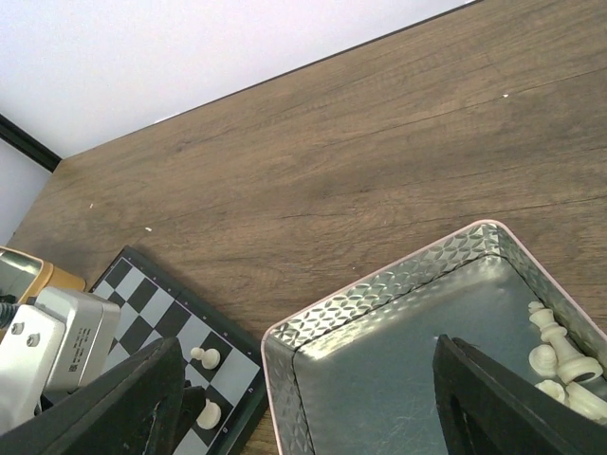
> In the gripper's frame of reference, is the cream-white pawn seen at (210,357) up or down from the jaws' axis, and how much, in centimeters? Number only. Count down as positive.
14.5
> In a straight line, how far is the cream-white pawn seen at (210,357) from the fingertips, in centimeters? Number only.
22.0
